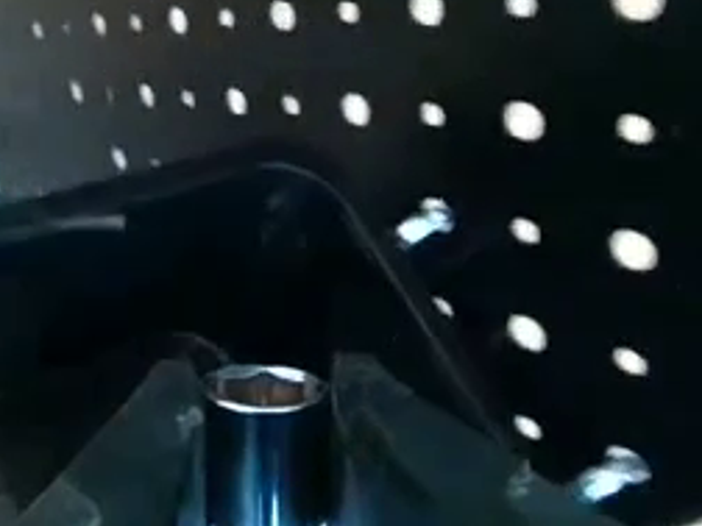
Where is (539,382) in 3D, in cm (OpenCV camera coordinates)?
(3.1, 2.0, 16.3)

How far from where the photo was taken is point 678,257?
0.140 metres

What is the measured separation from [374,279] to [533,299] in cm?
2.6

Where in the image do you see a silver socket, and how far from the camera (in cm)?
(263, 466), 10.3 cm

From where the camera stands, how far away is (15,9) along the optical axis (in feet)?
0.839

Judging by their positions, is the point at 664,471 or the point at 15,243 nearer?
the point at 15,243

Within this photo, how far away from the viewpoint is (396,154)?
0.559 ft

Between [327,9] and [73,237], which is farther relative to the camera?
[327,9]

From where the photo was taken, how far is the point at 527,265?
0.518 ft

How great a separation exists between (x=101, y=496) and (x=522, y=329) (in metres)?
0.106

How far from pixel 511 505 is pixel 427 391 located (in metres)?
0.086

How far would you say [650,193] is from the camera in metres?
0.140

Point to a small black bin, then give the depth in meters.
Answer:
[4,371], 0.149 meters

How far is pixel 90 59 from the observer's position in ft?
0.768

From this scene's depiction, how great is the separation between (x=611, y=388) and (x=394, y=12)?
72 millimetres

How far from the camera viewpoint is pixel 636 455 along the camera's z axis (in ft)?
0.507

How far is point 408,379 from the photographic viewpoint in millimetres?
163

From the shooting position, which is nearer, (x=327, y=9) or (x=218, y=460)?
(x=218, y=460)

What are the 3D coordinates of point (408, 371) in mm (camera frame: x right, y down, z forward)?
(9, 19, 162)
